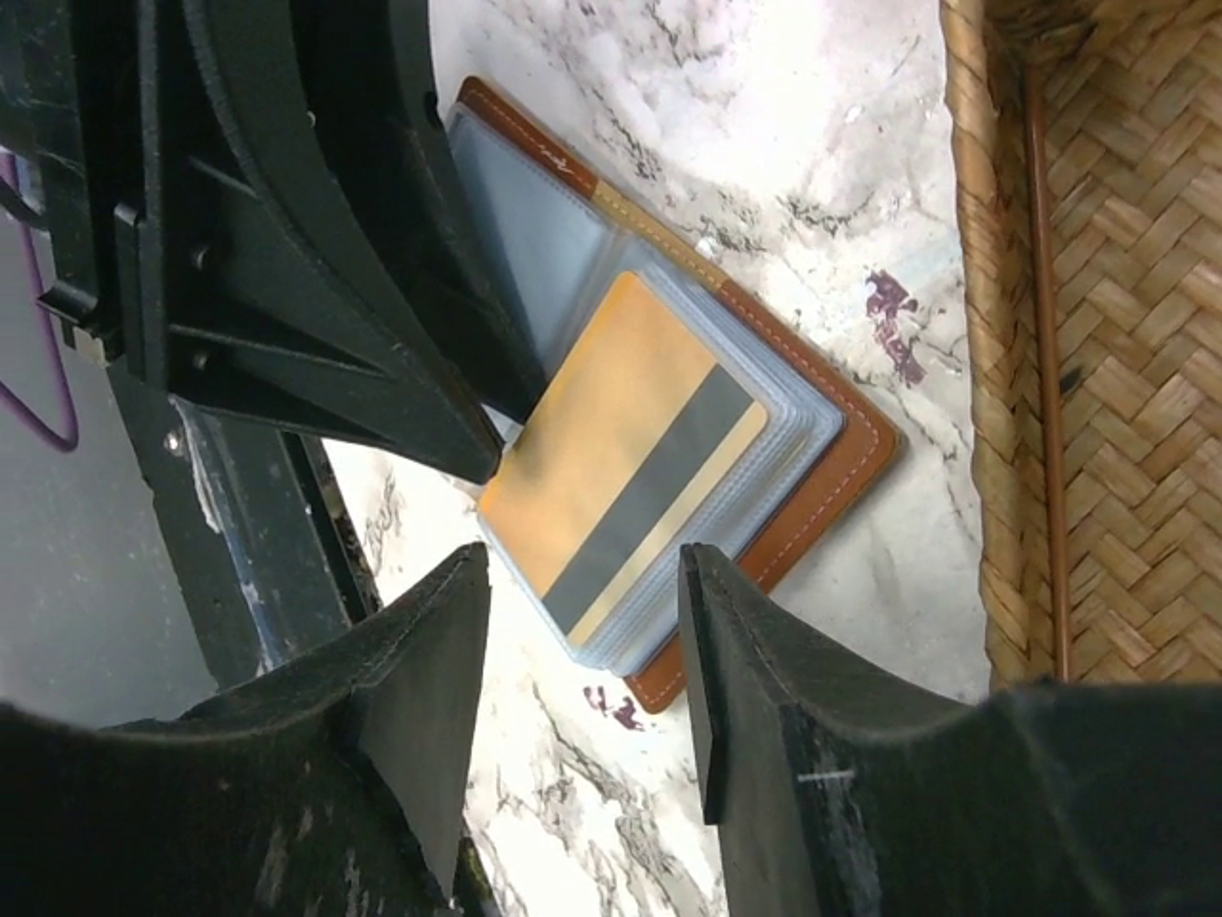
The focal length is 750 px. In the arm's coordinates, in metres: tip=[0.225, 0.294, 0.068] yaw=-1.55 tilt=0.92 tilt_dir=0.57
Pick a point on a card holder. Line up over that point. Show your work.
Card holder: at (863, 444)
Going straight down, the gripper lands at: (676, 530)
Offset right in the picture ≈ 0.041 m
Offset up in the picture ≈ 0.021 m
Picture right, in the arm's axes = (cos(yaw), sin(yaw)) = (cos(-1.55), sin(-1.55)) = (0.021, -1.000)
Picture up, in the arm's axes = (-sin(yaw), cos(yaw)) = (1.000, 0.021)
Move = offset right * picture right + offset up * picture up = 0.041 * (0.021, -1.000) + 0.021 * (1.000, 0.021) = (0.022, -0.041) m
Goal = tip + move = (0.225, 0.294) + (0.022, -0.041) = (0.247, 0.253) m
Distance to move = sqrt(0.022^2 + (-0.041)^2) = 0.047 m
Lined up before moving (within 0.02 m)? 0.047 >= 0.02, so no
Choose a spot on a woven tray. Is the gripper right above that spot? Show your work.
Woven tray: at (1106, 383)
Going straight down, the gripper lands at: (676, 530)
Offset right in the picture ≈ 0.085 m
Offset up in the picture ≈ 0.034 m
Picture right, in the arm's axes = (cos(yaw), sin(yaw)) = (cos(-1.55), sin(-1.55)) = (0.021, -1.000)
Picture up, in the arm's axes = (-sin(yaw), cos(yaw)) = (1.000, 0.021)
Move = offset right * picture right + offset up * picture up = 0.085 * (0.021, -1.000) + 0.034 * (1.000, 0.021) = (0.036, -0.084) m
Goal = tip + move = (0.225, 0.294) + (0.036, -0.084) = (0.261, 0.210) m
Distance to move = sqrt(0.036^2 + (-0.084)^2) = 0.091 m
Lined up (within 0.02 m)? 0.091 >= 0.02, so no
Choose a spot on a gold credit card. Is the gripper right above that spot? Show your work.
Gold credit card: at (632, 461)
Going straight down, the gripper lands at: (676, 530)
Offset right in the picture ≈ -0.012 m
Offset up in the picture ≈ 0.015 m
Picture right, in the arm's axes = (cos(yaw), sin(yaw)) = (cos(-1.55), sin(-1.55)) = (0.021, -1.000)
Picture up, in the arm's axes = (-sin(yaw), cos(yaw)) = (1.000, 0.021)
Move = offset right * picture right + offset up * picture up = -0.012 * (0.021, -1.000) + 0.015 * (1.000, 0.021) = (0.015, 0.012) m
Goal = tip + move = (0.225, 0.294) + (0.015, 0.012) = (0.240, 0.306) m
Distance to move = sqrt(0.015^2 + 0.012^2) = 0.019 m
Lined up (within 0.02 m)? 0.019 < 0.02, so yes
